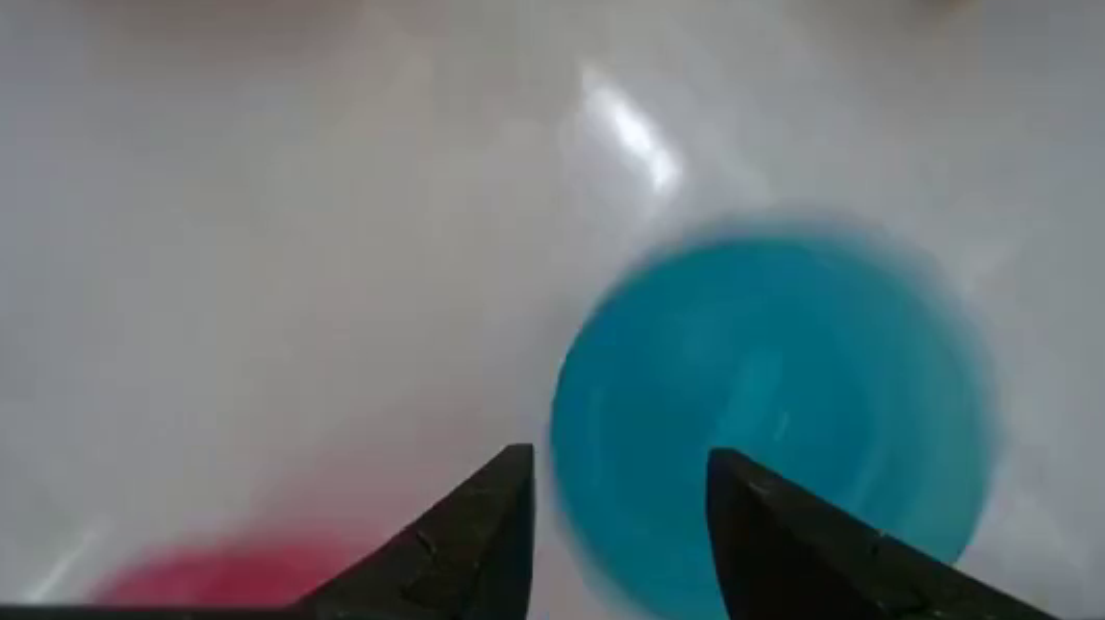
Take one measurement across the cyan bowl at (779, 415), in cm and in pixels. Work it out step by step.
Real span ≈ 16.5 cm
Edge pixels: (561, 503), (967, 349)
Span in pixels = sqrt((967 - 561)^2 + (503 - 349)^2) = 434 px
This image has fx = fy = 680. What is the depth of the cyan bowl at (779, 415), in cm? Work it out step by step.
Distance from the camera = focal length * real span / span in pixels = 680 * 16.5 / 434 = 25.9 cm
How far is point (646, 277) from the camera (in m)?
0.25
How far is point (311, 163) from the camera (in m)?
0.25
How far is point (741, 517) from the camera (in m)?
0.09
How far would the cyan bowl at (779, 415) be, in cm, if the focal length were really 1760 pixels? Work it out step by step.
Distance from the camera = focal length * real span / span in pixels = 1760 * 16.5 / 434 = 66.9 cm
